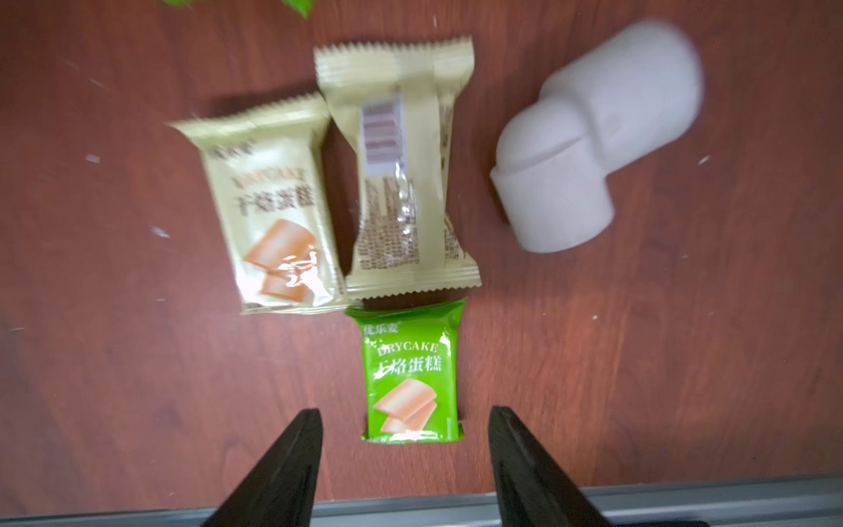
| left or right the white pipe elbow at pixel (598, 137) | right |
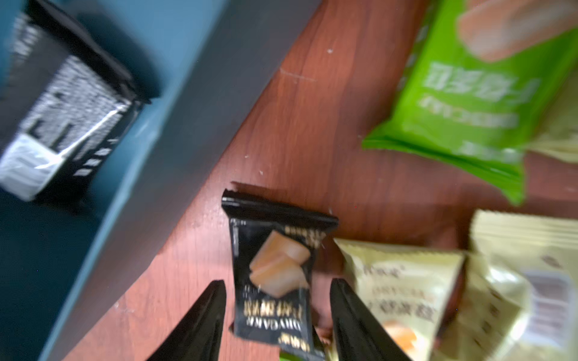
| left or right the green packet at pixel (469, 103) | right |
